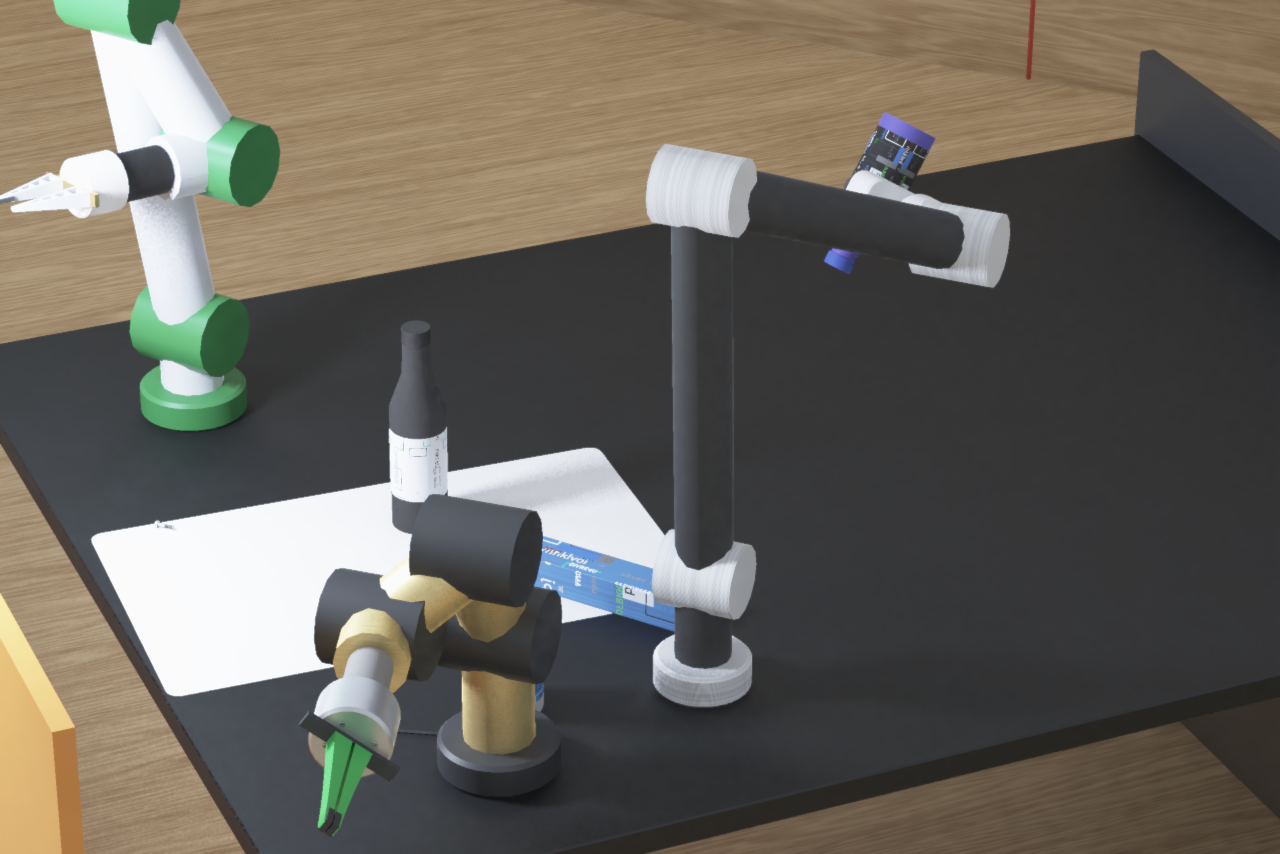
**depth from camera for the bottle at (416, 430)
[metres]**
roughly 3.97 metres

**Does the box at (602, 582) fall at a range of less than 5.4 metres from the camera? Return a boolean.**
true

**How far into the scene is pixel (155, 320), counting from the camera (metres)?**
roughly 4.19 metres

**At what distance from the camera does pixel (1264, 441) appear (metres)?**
roughly 4.23 metres

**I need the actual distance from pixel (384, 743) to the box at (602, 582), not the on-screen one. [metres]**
roughly 0.60 metres

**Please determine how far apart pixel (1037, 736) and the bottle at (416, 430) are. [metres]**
roughly 0.73 metres

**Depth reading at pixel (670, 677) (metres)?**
roughly 3.74 metres

